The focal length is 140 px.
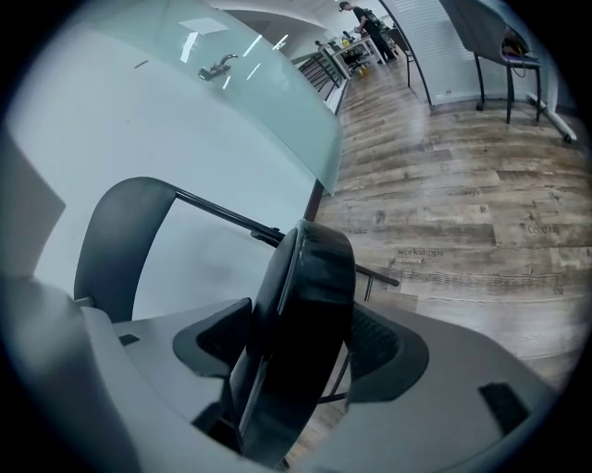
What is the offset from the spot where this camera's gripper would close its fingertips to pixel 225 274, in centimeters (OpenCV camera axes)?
(-30.8, 12.7, 45.9)

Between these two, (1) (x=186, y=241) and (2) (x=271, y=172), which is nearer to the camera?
(1) (x=186, y=241)

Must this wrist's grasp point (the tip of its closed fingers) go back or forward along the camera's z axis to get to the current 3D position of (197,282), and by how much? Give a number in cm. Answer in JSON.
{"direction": "forward", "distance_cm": 37.4}

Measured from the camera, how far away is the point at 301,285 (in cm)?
9.1

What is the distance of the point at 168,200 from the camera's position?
0.196 meters

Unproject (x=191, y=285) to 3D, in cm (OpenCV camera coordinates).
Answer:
(-42.1, 20.4, 46.2)

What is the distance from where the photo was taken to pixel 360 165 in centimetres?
89.5

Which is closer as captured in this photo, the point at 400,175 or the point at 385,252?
the point at 385,252

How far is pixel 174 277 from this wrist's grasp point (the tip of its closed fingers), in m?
0.567

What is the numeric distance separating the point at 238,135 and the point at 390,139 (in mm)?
1021

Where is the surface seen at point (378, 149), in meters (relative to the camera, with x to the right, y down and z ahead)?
(0.601, -0.621, 0.836)

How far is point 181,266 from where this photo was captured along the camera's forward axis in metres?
0.442

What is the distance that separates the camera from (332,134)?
100.5cm

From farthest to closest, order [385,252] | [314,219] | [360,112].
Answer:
[360,112] → [314,219] → [385,252]

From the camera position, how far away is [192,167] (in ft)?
1.514

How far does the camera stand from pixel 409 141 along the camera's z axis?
67.4 centimetres

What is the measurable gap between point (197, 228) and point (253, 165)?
1.350 ft

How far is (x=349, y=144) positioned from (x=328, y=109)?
0.379 meters

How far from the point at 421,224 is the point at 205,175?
0.960m

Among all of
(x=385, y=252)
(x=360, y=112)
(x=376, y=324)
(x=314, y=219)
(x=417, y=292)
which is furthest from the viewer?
(x=360, y=112)

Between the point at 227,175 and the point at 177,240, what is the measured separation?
350mm

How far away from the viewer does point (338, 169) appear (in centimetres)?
103.6

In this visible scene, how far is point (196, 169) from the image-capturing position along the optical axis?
47.3cm

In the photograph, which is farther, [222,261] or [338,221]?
[338,221]

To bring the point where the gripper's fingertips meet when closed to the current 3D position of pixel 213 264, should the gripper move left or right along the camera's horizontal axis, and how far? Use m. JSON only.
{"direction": "left", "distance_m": 0.343}

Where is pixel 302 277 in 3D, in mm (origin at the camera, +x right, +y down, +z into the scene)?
(4, 30, 93)

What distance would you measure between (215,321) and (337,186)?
1.052 meters
